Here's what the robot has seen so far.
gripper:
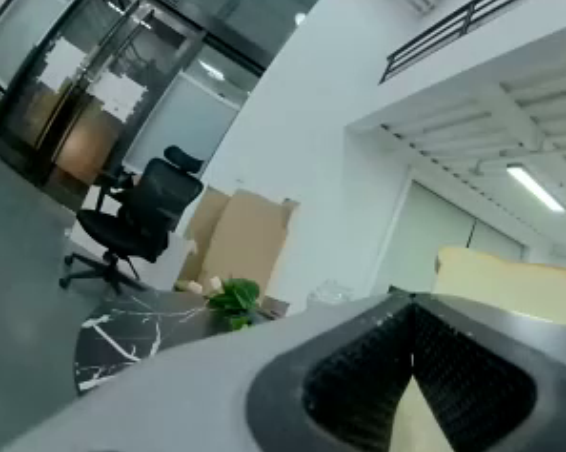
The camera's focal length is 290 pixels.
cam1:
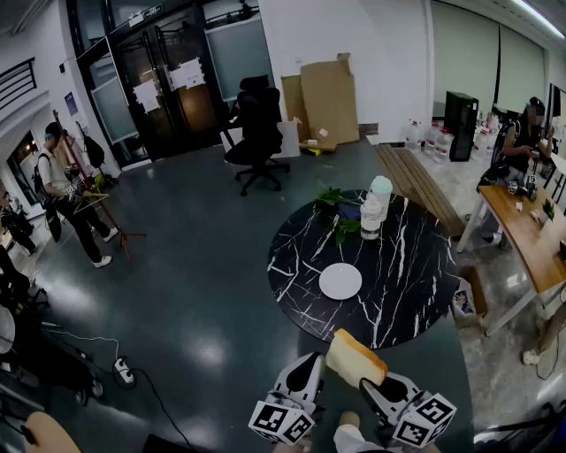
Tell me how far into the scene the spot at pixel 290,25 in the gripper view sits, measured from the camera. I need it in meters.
Approximately 3.45 m.

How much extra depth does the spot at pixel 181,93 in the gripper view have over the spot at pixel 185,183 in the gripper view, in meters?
0.98 m more distance.

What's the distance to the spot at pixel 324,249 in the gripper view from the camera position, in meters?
Depth: 3.60 m.

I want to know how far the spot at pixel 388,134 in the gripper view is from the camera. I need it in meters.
Maybe 3.59 m.

